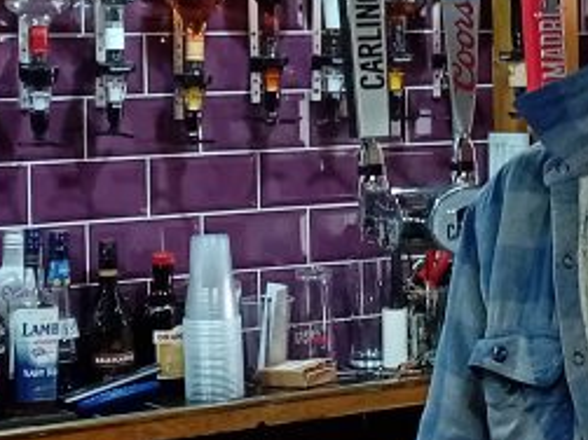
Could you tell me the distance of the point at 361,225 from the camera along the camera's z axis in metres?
4.41

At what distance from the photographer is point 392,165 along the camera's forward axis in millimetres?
4497

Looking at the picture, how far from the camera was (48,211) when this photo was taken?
409 centimetres

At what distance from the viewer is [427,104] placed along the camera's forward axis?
14.9 ft

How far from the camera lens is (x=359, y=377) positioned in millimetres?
4014

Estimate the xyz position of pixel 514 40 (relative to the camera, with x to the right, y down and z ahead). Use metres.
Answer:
(0.58, -0.47, 4.53)

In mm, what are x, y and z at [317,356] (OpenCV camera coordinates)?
(59, 330, 4241)

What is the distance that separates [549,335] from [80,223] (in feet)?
8.76

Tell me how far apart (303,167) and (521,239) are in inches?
108

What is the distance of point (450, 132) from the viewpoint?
15.1 feet

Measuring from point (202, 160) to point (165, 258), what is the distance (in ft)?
1.16

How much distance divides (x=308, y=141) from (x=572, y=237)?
2803mm

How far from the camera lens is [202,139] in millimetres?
4240

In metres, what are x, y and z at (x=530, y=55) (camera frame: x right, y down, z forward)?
(0.56, -0.39, 4.09)

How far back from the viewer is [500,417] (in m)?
1.58

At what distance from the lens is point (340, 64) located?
14.1 ft
